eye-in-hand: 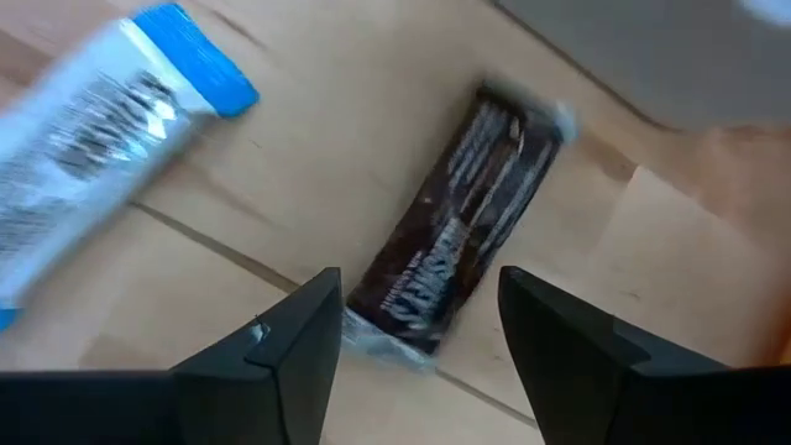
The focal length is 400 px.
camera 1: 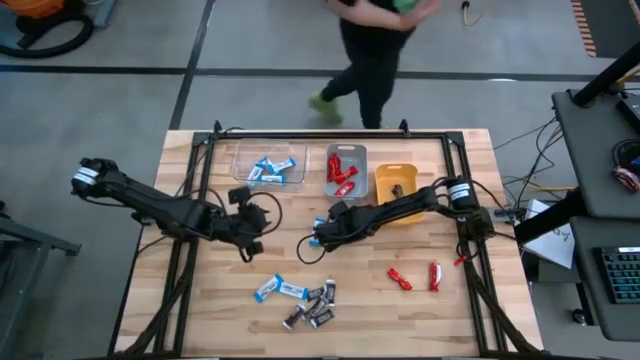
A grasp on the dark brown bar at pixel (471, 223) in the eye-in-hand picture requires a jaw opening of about 1.1 inches.
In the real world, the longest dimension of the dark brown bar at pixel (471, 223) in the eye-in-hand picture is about 3.4 inches.
